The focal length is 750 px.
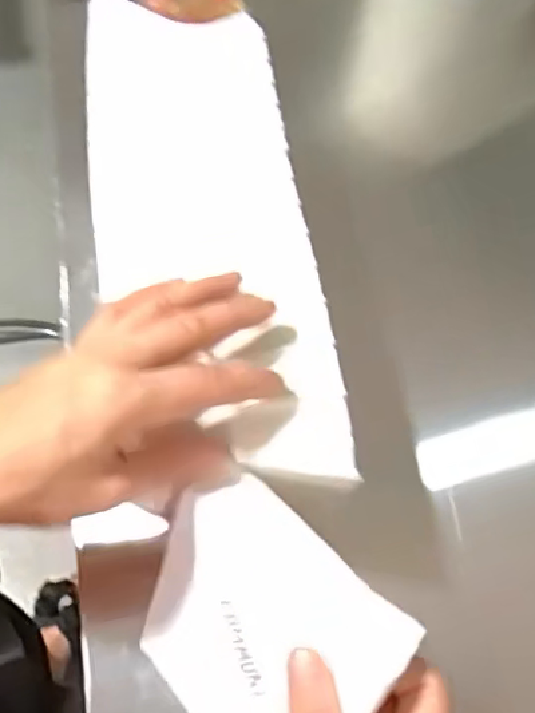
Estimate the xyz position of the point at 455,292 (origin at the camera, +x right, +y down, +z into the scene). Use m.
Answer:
(0.188, -0.068, 0.765)

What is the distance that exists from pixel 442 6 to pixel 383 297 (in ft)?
0.96

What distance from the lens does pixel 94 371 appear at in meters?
0.30

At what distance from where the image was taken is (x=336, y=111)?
826mm

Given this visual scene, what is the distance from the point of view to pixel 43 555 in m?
1.24

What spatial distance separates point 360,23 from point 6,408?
0.61 m

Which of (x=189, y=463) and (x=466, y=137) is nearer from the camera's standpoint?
(x=189, y=463)

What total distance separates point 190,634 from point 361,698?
89mm

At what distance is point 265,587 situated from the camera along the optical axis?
0.34 meters

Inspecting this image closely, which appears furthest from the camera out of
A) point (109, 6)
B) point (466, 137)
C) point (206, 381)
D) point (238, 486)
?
point (466, 137)

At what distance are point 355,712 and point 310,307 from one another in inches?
7.07

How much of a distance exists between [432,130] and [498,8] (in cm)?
14.6

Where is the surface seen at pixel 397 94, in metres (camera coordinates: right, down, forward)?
(0.139, -0.284, 0.792)

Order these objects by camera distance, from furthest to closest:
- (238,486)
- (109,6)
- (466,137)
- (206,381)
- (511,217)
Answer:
(466,137)
(511,217)
(109,6)
(238,486)
(206,381)

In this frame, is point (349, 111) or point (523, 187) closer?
point (523, 187)

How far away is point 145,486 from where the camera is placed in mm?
317

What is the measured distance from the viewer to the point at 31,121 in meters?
1.82

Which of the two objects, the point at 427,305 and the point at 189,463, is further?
the point at 427,305

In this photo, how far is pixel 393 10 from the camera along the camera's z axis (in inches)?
28.45

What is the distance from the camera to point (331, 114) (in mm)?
829

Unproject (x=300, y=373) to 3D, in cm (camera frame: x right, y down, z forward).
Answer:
(1.5, 0.7, 36.3)

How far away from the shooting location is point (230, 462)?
0.35 meters

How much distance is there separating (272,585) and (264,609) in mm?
12
